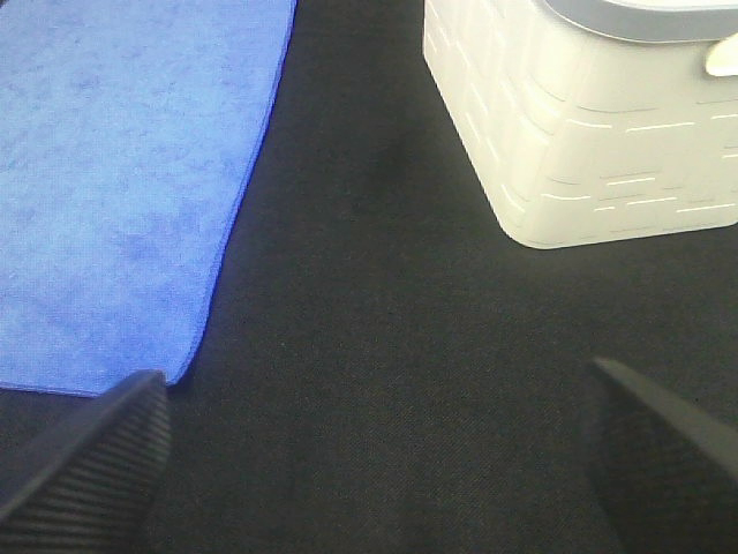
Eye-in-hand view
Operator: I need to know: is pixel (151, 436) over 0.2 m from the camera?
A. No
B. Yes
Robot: A.
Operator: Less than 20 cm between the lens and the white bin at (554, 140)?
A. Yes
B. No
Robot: B.
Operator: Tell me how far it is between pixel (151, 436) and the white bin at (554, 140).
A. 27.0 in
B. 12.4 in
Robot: B.
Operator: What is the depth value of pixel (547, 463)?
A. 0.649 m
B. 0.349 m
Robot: B.
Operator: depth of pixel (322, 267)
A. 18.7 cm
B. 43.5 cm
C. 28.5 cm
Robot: B.
